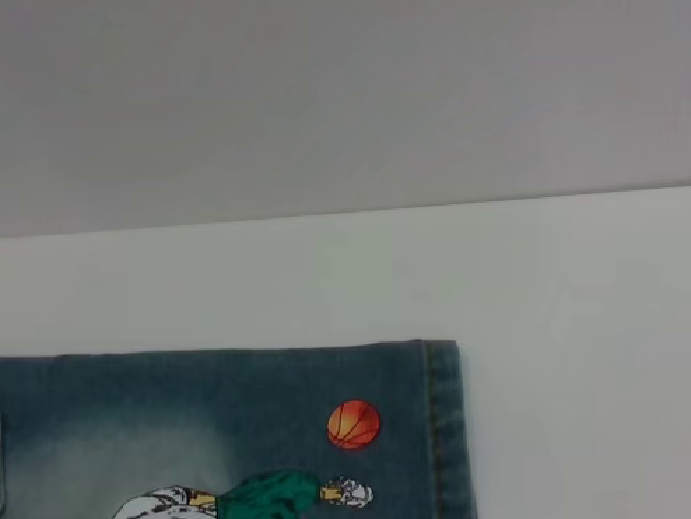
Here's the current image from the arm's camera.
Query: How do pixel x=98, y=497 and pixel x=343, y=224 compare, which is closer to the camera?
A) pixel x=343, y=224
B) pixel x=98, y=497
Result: B
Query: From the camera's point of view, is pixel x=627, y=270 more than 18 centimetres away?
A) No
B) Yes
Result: B
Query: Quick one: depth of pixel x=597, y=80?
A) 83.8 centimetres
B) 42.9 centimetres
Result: B
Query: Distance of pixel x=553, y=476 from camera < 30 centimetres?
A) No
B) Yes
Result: A
